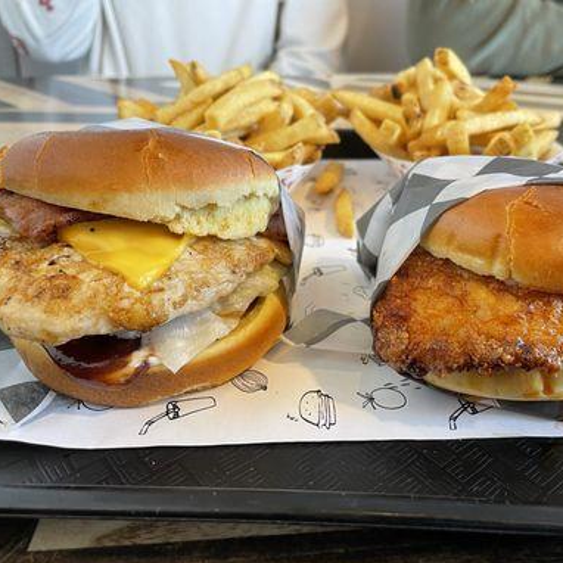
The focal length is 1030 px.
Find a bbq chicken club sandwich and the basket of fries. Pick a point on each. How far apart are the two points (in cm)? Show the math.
Bbq chicken club sandwich: pixel (130, 261), depth ≈ 38.9 cm
Basket of fries: pixel (445, 115), depth ≈ 57.5 cm
Offset across the image ≈ 16.5 cm
Depth offset = 57.5 - 38.9 = 18.6 cm
Straight-line distance = √(offset across the image² + depth offset²) = √(16.5² + 18.6²) = 24.9 cm
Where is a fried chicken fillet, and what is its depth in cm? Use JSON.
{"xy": [537, 320], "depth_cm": 38.1}
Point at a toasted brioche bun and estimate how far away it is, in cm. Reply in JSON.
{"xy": [143, 177], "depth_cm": 39.0}
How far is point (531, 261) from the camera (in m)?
0.380
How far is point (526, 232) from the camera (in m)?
0.384
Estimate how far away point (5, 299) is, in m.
0.383
